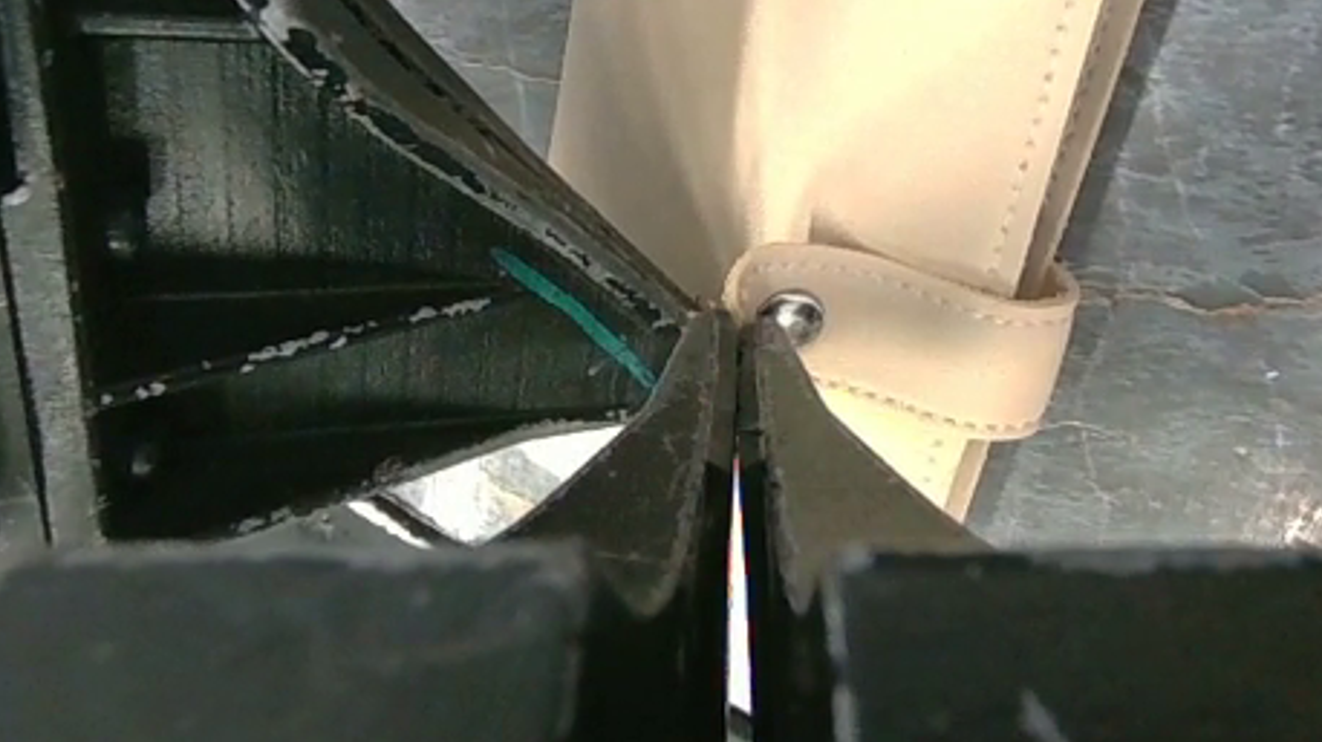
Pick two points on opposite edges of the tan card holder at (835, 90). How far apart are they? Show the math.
Real size ~ 7.7 cm
Edge pixels: (559, 103), (1060, 239)
Size in pixels = sqrt((1060 - 559)**2 + (239 - 103)**2) = 519 px
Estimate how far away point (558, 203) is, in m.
0.139
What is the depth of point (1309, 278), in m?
0.145
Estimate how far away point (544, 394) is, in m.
0.151
